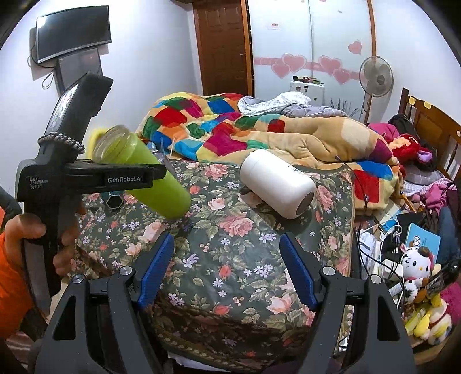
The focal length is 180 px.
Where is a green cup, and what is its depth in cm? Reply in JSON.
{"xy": [165, 195], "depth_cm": 23.3}
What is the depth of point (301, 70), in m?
1.540
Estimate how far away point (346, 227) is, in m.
0.337
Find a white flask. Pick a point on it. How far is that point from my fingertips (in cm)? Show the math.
Where the fingertips would meet: pixel (226, 239), depth: about 12.9 cm
White flask: pixel (277, 185), depth: about 28.0 cm
Ahead = object depth - fingertip depth = 28.0 - 12.9 = 15.1 cm
Right of the fingertips: about 8.3 cm
Down from the fingertips: about -4.4 cm
Straight-line distance = sqrt(ahead^2 + right^2 + down^2) = sqrt(15.1^2 + 8.3^2 + (-4.4)^2) = 17.8 cm
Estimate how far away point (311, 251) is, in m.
0.258
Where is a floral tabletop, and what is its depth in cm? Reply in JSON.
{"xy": [230, 259], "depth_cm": 27.0}
